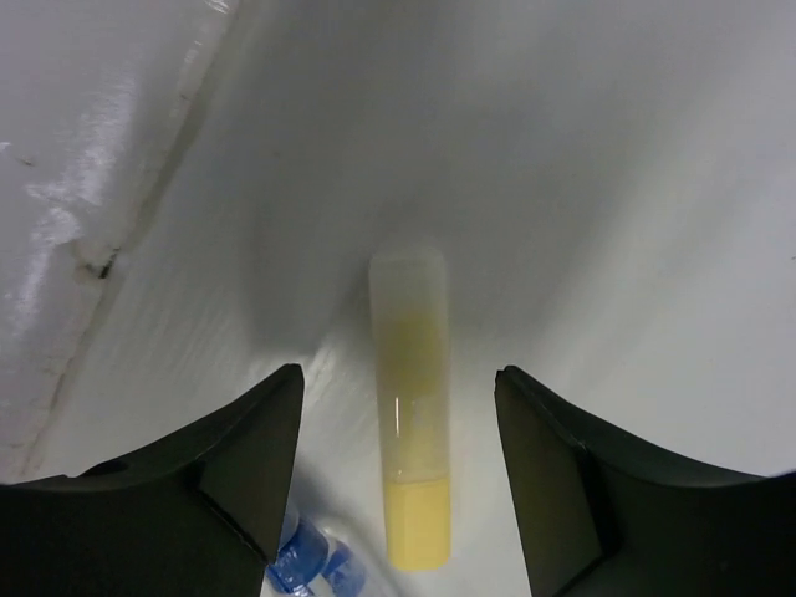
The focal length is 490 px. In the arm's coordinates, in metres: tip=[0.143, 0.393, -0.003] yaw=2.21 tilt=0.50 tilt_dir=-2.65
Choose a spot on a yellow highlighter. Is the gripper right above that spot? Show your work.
Yellow highlighter: at (407, 279)
Going straight down, the gripper lands at: (395, 357)
Offset right in the image ≈ 0.005 m
Offset up in the image ≈ 0.026 m
Image right, in the arm's axes = (cos(yaw), sin(yaw)) = (cos(2.21), sin(2.21)) = (-0.597, 0.803)
Image up, in the arm's axes = (-sin(yaw), cos(yaw)) = (-0.803, -0.597)
Move = offset right · image right + offset up · image up = 0.005 · (-0.597, 0.803) + 0.026 · (-0.803, -0.597) = (-0.024, -0.012) m
Target = tip + move = (0.143, 0.393) + (-0.024, -0.012) = (0.119, 0.381) m
Distance to move = √((-0.024)² + (-0.012)²) = 0.027 m
Lined up (within 0.02 m)? 0.027 ≥ 0.02, so no
